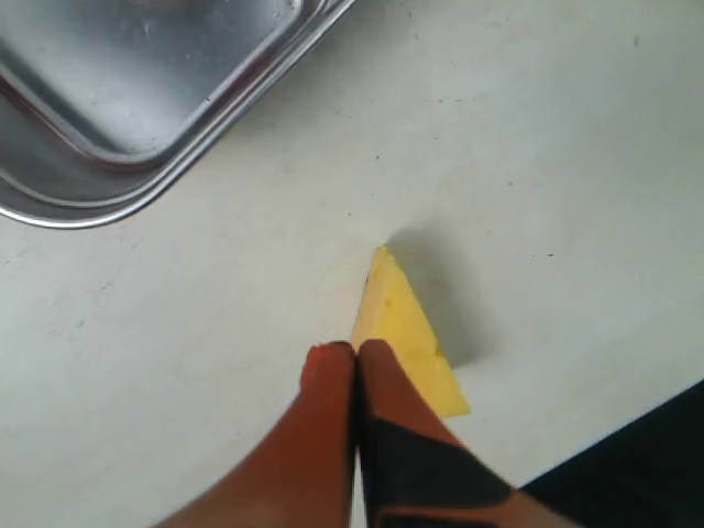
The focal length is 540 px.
The surface at (354,406) and the surface at (339,260): which is further from the camera?
The surface at (339,260)
Which sits in front relative to the camera, the surface at (497,366) or the surface at (362,84)?
The surface at (362,84)
Looking at this photo, what's the depth of the surface at (301,119) (mm)?
218 mm
Is the surface at (83,296) at less than 100 mm from the camera?
Nope
